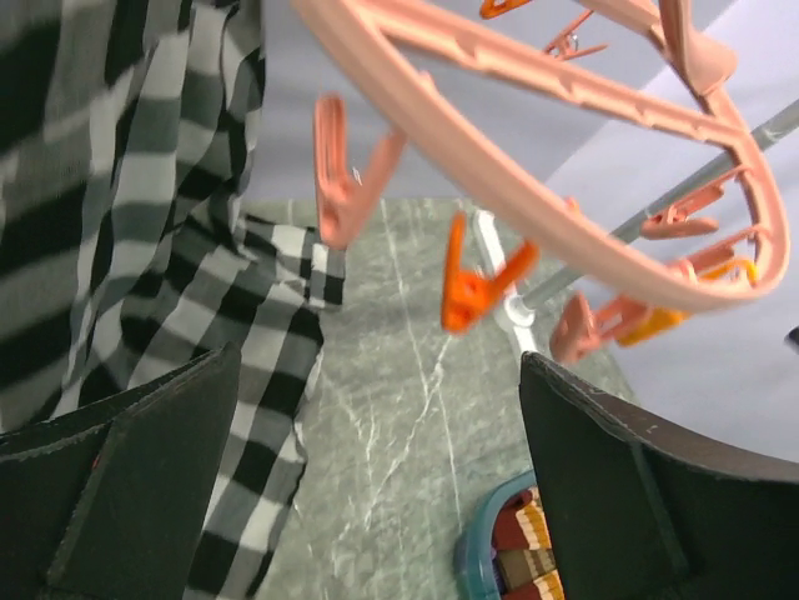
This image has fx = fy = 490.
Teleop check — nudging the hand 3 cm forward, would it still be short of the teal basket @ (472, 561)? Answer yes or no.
No

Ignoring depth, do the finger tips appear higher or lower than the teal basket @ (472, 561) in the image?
Higher

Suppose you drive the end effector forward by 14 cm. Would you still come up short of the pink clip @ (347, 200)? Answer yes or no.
No

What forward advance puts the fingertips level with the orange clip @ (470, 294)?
4.3 cm

